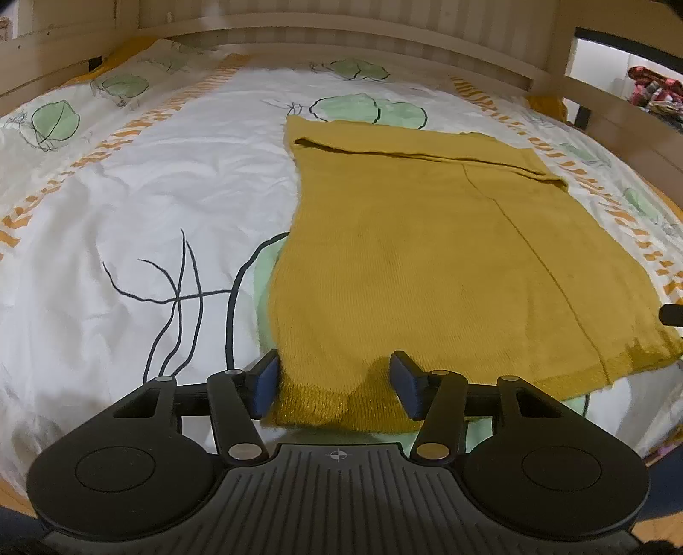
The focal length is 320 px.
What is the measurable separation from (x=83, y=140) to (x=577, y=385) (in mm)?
722

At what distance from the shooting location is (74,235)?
182 mm

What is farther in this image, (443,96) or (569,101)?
(569,101)

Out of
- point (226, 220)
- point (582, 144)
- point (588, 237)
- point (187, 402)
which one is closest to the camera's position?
point (187, 402)

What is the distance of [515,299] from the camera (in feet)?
0.617

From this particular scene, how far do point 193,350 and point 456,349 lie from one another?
0.442 ft

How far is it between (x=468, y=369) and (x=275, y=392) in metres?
0.096

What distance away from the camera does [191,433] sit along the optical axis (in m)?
0.110

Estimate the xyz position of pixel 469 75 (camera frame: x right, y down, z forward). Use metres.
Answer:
(0.553, -0.880, 1.027)

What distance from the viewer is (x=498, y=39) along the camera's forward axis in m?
0.937

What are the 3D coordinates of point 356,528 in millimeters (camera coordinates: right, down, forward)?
(3, 40, 41)

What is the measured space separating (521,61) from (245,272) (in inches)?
60.27

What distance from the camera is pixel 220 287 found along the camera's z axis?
17.4cm

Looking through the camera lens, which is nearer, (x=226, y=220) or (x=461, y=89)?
(x=226, y=220)

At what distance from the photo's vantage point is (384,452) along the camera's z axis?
0.061 meters

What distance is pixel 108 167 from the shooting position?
29.3cm

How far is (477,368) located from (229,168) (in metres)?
0.287

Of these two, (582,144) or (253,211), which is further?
(582,144)

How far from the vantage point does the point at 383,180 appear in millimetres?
298

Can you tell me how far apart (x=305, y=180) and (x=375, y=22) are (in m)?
1.135

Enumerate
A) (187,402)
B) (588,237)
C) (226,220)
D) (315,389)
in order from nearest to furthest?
(187,402), (315,389), (226,220), (588,237)

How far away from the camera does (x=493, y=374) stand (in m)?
0.147

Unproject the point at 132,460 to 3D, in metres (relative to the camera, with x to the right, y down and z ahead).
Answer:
(-0.044, 0.038, 0.050)
